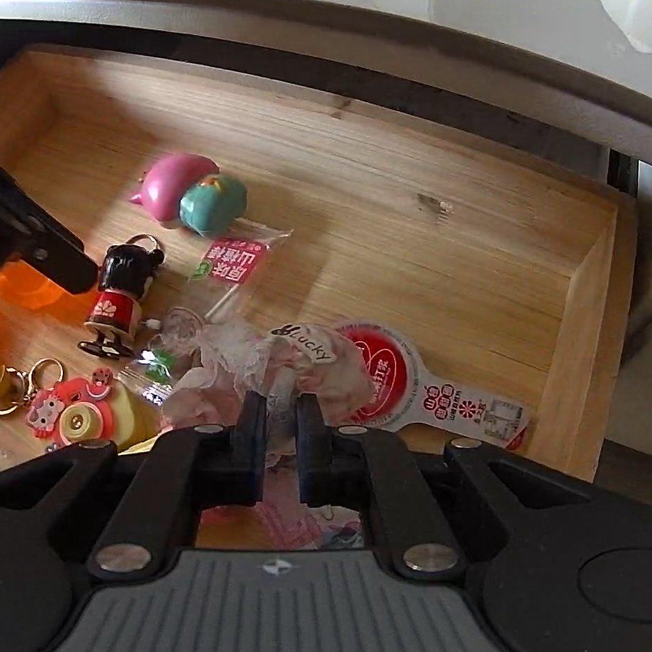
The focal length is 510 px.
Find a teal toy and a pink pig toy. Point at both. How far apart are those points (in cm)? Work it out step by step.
Teal toy: pixel (211, 201), depth ≈ 29.4 cm
Pink pig toy: pixel (168, 179), depth ≈ 30.3 cm
Offset in the image plane ≈ 3.2 cm
Depth offset = 30.3 - 29.4 = 0.9 cm
Total distance = √(offset in the image plane² + depth offset²) = √(3.2² + 0.9²) = 3.3 cm
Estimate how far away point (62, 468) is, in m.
0.082
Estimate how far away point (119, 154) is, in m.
0.350
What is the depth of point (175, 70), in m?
0.298
